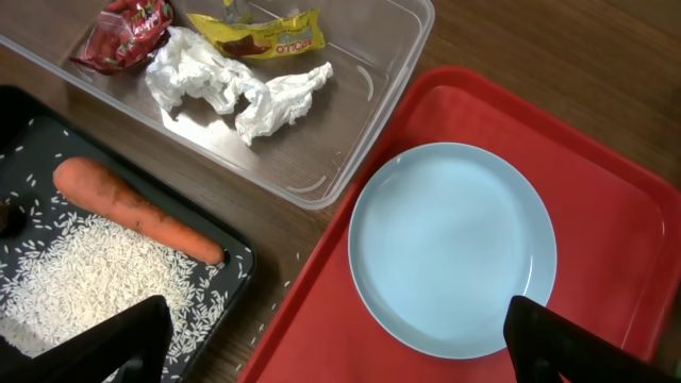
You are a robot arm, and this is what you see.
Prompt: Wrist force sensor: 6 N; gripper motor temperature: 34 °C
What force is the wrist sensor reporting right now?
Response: 6 N

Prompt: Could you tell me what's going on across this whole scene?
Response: A robot's gripper is looking down at a wooden surface holding three containers. A black tray has a carrot and scattered white rice, a clear plastic container holds wrappers and crumpled tissue, and a red tray carries an empty light blue plate. A few grains of rice have spilled onto the wood.

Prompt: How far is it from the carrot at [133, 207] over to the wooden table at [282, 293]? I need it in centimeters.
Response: 14.3 cm

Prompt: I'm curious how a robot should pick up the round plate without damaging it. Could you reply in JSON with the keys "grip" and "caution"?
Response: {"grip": "pinch the raised rim from one side and lift slowly, keeping it level", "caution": "the surface looks smooth and may be slippery, so hold it firmly but don't squeeze too hard"}

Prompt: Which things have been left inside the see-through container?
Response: Crumpled white tissue, a red wrapper and a yellow wrapper

